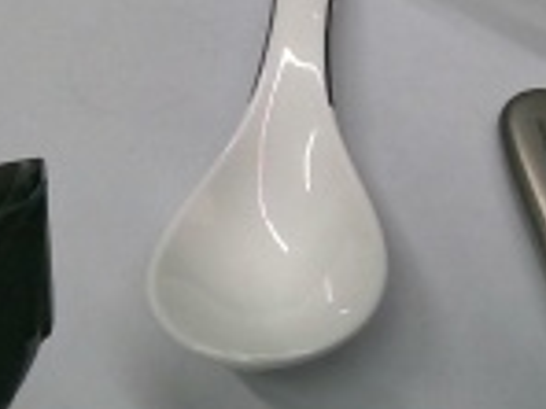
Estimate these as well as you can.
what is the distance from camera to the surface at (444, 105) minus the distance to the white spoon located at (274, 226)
by 2.4 cm

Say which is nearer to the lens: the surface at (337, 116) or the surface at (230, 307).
That would be the surface at (230, 307).

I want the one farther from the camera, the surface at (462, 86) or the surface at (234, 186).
The surface at (462, 86) is further.

